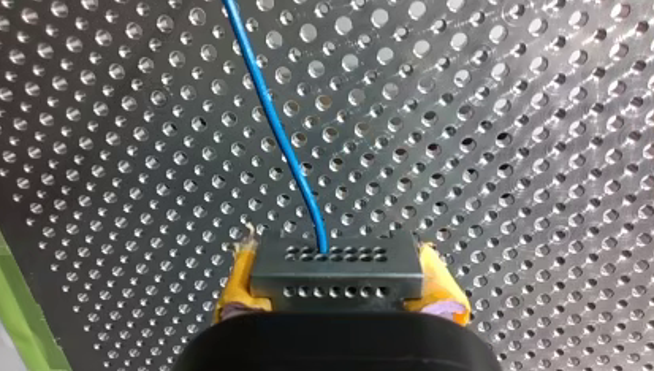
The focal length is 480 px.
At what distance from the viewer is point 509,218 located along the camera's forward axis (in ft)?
0.991

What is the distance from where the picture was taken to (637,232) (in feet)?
0.971

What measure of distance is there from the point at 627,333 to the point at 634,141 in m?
0.144

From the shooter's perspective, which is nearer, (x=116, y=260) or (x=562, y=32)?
(x=562, y=32)

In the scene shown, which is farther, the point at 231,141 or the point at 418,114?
the point at 231,141

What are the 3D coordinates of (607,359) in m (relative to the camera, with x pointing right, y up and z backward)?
(0.203, -0.125, -0.342)

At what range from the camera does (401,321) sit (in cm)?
8.2

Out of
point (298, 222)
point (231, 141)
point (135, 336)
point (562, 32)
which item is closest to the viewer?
point (562, 32)

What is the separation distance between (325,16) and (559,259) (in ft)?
0.702

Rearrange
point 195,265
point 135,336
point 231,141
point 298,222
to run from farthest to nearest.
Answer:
point 135,336 > point 195,265 > point 298,222 > point 231,141

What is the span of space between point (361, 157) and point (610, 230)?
161 millimetres

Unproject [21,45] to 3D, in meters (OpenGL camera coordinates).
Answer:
(-0.184, 0.085, -0.291)

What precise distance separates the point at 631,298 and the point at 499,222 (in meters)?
0.107

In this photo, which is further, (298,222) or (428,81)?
(298,222)

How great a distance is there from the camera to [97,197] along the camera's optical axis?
332mm

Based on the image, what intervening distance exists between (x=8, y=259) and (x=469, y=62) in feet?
1.182

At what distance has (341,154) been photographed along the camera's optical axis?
0.297 m

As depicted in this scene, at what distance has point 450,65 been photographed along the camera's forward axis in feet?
0.874

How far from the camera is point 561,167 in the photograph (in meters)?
0.284

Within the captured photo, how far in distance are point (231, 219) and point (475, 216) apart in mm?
162

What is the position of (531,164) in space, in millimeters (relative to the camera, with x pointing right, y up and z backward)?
(122, 13, -285)

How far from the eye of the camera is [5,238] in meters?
0.358

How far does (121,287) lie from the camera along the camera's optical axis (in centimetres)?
36.5
